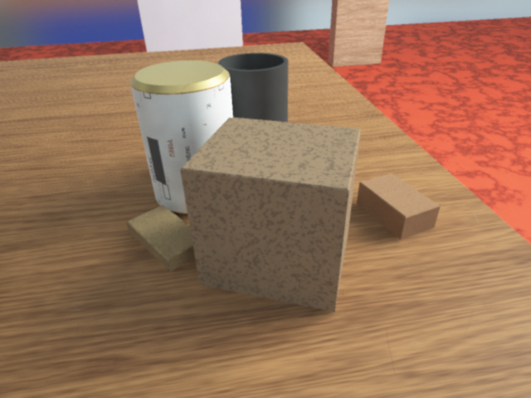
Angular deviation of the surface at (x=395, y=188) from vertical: 90°
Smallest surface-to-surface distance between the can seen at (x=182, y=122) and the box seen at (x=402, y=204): 105mm
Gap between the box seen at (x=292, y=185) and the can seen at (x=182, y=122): 19mm
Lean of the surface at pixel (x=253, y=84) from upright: 0°
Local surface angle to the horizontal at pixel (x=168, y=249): 0°
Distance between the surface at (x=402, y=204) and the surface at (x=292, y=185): 134mm
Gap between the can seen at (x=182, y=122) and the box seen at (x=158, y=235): 4mm
